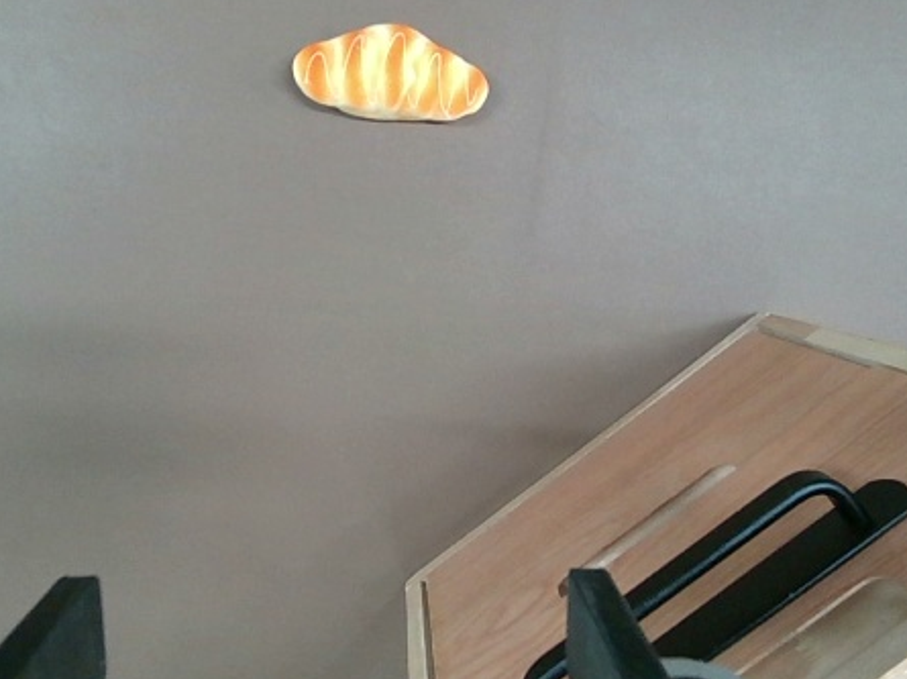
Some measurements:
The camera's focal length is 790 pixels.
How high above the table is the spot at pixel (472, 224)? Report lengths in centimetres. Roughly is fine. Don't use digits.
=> Zero centimetres
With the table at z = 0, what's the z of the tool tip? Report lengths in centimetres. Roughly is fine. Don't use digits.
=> Forty-one centimetres
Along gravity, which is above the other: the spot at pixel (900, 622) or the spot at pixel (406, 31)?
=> The spot at pixel (900, 622)
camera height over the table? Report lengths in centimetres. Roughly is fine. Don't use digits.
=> Fifty-seven centimetres
